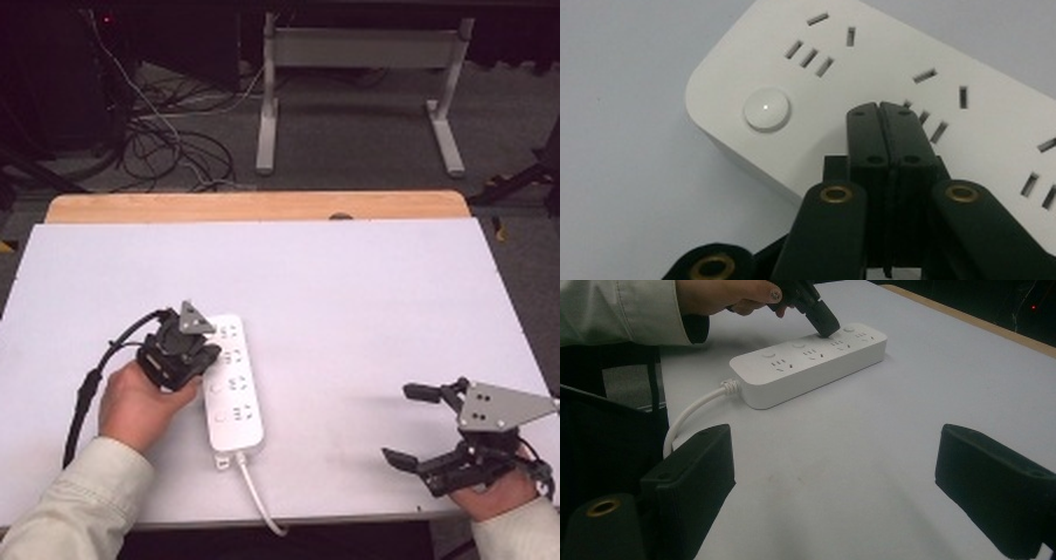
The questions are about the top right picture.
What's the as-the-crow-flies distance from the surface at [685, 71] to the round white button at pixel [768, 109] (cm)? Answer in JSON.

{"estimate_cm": 6.8}

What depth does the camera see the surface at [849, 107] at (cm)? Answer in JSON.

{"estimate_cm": 11.8}

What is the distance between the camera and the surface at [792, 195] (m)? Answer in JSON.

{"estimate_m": 0.121}

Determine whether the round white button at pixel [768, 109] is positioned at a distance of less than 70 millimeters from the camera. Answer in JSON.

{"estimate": false}

